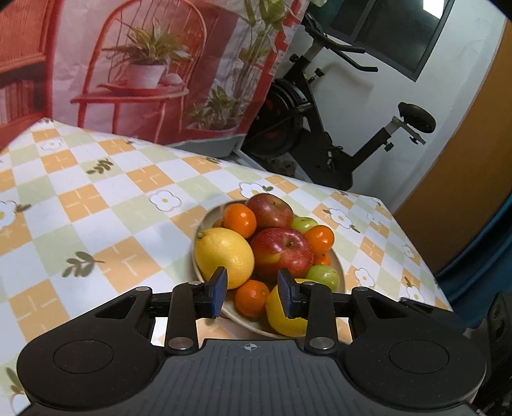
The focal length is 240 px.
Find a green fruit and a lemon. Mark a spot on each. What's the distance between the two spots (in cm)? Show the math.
Green fruit: at (326, 275), depth ≈ 25.0 cm
Lemon: at (217, 246), depth ≈ 21.1 cm
Difference across the image ≈ 11.9 cm
Depth difference = 25.0 − 21.1 = 3.9 cm
Distance = √(difference across the image² + depth difference²) = √(11.9² + 3.9²) = 12.5 cm
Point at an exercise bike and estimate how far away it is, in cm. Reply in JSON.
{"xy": [276, 132], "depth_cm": 130.4}
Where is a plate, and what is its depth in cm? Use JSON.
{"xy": [258, 325], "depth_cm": 21.5}
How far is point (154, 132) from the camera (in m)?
0.830
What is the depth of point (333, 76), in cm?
124.0
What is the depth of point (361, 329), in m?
0.069
